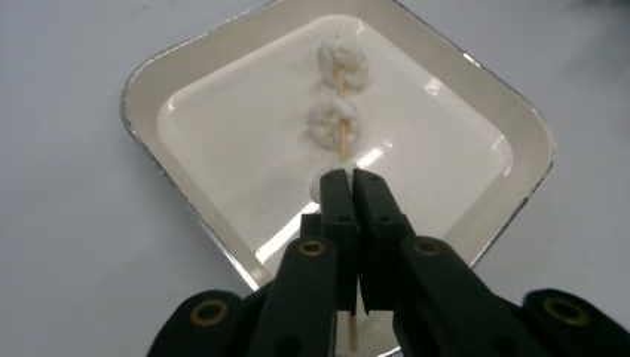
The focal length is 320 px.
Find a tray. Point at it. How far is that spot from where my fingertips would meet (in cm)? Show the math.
Where the fingertips would meet: pixel (342, 200), depth ≈ 11.4 cm
Tray: pixel (455, 142), depth ≈ 16.0 cm
Forward = object depth - fingertip depth = 16.0 - 11.4 = 4.6 cm
Right of the fingertips ≈ 6.0 cm
Down from the fingertips ≈ -2.6 cm
Total distance = √(forward² + right² + down²) = √(4.6² + 6.0² + (-2.6)²) = 8.0 cm
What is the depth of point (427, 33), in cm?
17.2
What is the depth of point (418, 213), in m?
0.141
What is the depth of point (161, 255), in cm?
12.2
